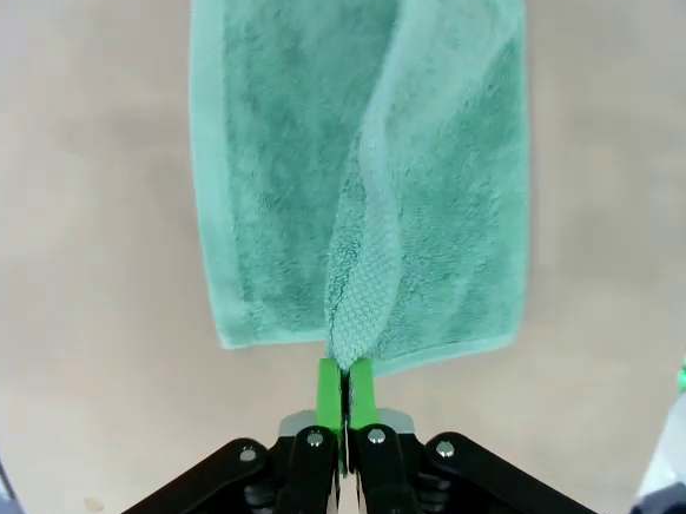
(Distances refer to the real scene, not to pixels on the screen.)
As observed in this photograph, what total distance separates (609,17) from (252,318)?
0.307m

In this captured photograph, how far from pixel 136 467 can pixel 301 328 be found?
6.85 inches

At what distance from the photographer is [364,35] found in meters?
0.215

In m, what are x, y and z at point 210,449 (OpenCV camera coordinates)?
(-0.091, 0.131, 0.263)

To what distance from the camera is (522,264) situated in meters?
0.240

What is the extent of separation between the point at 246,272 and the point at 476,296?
13.1 cm

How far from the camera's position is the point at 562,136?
23.1 cm

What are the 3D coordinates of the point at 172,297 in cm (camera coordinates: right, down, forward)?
(-10.2, 2.4, 24.1)

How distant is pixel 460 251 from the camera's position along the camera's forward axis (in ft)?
0.737

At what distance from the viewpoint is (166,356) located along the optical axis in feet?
0.815

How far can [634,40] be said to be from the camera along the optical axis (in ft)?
0.717

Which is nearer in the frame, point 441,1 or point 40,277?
point 441,1

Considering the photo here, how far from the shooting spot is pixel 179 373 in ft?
0.823

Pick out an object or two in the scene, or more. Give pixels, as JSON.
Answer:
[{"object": "towel", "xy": [361, 158]}]

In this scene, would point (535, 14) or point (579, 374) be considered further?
point (579, 374)

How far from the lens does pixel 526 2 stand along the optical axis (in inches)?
8.44

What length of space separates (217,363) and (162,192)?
0.354 ft

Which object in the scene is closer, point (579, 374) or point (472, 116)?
point (472, 116)
